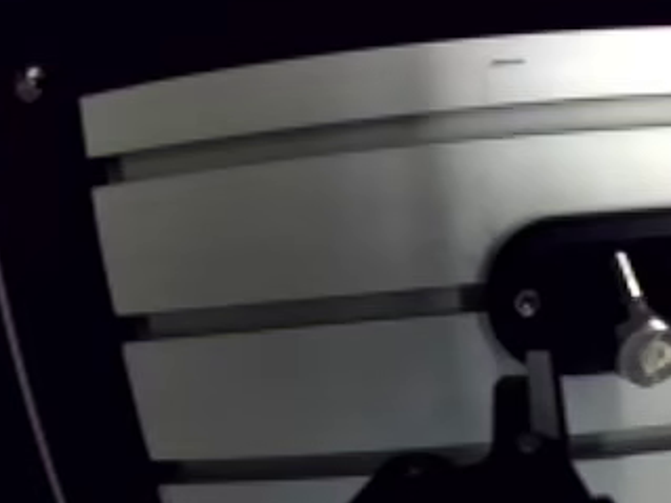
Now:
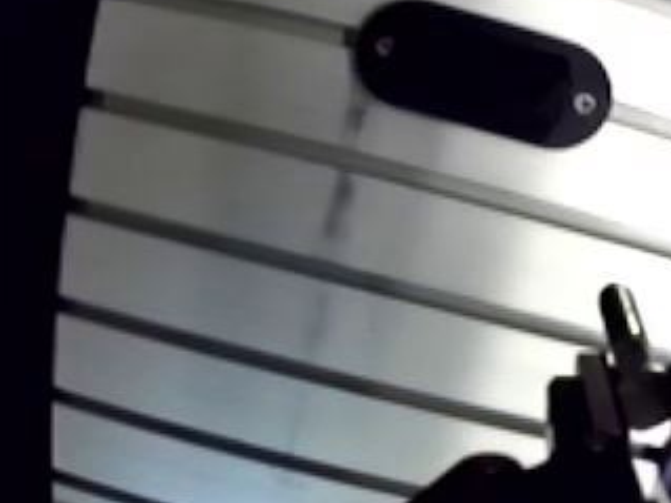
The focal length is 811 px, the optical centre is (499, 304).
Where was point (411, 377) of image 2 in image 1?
out of view
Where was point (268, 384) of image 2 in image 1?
out of view
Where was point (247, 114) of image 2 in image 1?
[375, 437]
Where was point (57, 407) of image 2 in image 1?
out of view
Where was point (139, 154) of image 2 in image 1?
out of view
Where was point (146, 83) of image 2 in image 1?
[229, 436]
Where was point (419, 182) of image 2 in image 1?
[626, 442]
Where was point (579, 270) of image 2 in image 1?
out of view
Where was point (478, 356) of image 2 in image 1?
out of view
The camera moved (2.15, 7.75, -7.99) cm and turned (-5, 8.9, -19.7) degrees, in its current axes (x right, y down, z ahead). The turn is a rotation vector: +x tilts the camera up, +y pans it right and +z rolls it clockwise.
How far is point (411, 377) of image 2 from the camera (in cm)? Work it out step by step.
Same point in image 1: out of view, so can't triangulate
Depth: about 36.2 cm
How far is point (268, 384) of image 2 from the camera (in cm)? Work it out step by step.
Same point in image 1: out of view, so can't triangulate
Depth: about 36.0 cm
